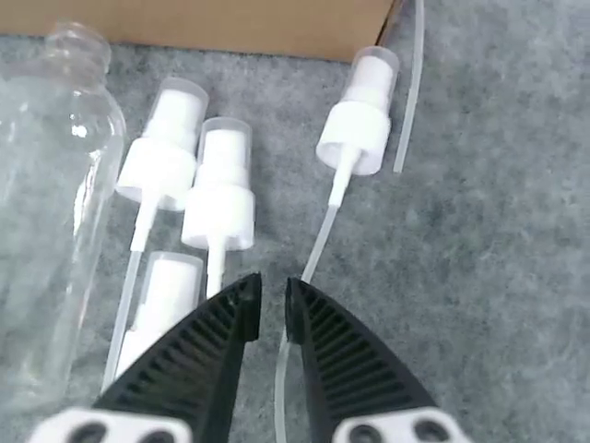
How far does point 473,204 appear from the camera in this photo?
0.505ft

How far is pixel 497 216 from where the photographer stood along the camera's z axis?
154 millimetres

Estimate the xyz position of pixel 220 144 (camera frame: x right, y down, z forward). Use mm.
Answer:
(-28, -26, 141)

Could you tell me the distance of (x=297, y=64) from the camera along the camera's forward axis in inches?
6.34

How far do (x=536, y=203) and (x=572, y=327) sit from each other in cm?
4.6

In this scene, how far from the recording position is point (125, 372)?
8.8 centimetres

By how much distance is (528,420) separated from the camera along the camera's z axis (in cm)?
14.2

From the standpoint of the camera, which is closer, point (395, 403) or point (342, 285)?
point (395, 403)

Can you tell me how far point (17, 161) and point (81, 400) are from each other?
8.7 centimetres

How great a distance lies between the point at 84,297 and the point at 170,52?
9.6 cm

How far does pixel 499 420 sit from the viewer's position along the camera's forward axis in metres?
0.142

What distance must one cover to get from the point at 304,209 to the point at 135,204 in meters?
0.061

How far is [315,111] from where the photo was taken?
0.158 meters

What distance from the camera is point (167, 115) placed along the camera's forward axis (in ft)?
0.465

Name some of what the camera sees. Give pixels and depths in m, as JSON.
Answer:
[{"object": "bottle", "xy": [45, 185], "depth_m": 0.149}]

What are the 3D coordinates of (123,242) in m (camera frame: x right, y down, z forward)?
(-0.063, 0.007, 0.147)

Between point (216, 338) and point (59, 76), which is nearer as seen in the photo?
point (216, 338)
